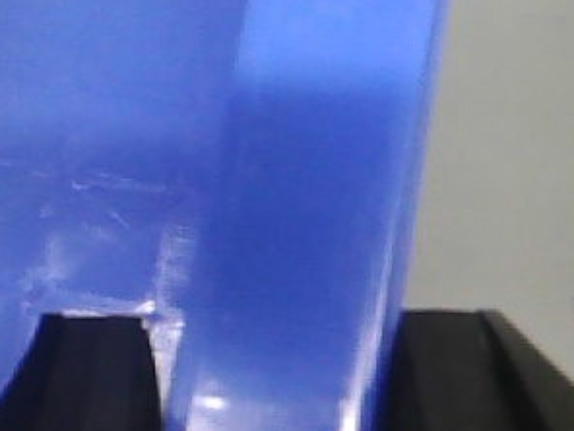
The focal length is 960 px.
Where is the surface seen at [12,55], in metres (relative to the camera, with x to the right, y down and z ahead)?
(-0.078, -0.046, 0.269)

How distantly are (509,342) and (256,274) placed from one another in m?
0.027

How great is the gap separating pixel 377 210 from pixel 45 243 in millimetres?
179

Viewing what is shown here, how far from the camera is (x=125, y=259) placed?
0.862 ft

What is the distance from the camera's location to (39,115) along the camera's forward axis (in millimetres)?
267

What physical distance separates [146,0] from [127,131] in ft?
0.127

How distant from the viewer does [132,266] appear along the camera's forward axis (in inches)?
10.34

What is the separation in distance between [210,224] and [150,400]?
0.018 m

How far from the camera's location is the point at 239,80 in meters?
0.099

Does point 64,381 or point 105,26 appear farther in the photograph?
point 105,26

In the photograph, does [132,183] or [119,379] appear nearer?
[119,379]

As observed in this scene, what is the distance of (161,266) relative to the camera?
0.264m

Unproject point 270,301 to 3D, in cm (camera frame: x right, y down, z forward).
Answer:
(-0.2, 0.9, 9.8)

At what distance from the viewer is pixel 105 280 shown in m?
0.261

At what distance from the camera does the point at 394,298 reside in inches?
3.96

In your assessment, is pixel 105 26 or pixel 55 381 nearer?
pixel 55 381

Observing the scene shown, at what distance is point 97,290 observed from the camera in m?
0.260

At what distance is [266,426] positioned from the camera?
0.094 meters

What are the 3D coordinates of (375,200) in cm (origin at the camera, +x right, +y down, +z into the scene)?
(0.9, -0.2, 10.0)

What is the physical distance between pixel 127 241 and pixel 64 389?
17.1 cm
